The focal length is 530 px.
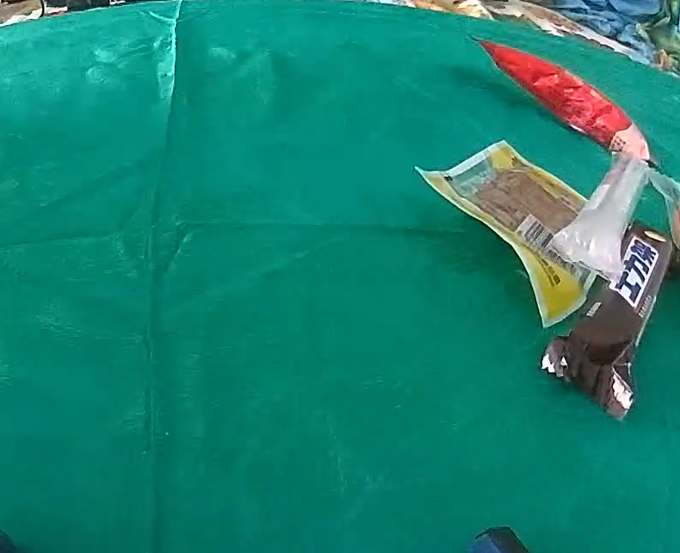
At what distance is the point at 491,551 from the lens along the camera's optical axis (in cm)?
9.6

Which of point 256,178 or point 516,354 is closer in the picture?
point 516,354

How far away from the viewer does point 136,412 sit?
0.398 ft

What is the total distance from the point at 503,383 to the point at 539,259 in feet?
0.157

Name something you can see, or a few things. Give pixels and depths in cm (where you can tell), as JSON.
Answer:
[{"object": "clear wrapper", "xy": [600, 210]}, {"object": "green cloth", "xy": [232, 303], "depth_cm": 15.3}, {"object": "yellow packet", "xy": [511, 217], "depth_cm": 18.9}, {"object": "brown bar", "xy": [616, 325], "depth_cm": 15.1}, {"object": "red packet", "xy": [563, 94], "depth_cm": 29.0}]

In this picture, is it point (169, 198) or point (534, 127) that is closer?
point (169, 198)

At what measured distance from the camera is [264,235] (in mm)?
178

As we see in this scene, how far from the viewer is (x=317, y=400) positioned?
0.132 meters

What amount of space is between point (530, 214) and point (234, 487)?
14.6 cm

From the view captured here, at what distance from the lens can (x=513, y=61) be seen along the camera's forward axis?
0.295 m

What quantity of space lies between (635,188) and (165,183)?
0.677ft

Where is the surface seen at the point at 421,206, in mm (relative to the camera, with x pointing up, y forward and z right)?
(28, 204, 32)

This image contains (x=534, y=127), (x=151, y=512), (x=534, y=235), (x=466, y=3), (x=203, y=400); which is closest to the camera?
(x=151, y=512)

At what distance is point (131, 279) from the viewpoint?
155 millimetres

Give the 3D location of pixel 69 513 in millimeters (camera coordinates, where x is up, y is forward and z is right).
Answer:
(-52, 99, -60)

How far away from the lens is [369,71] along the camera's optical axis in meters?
0.307

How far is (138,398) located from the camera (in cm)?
12.4

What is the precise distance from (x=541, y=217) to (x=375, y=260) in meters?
0.072
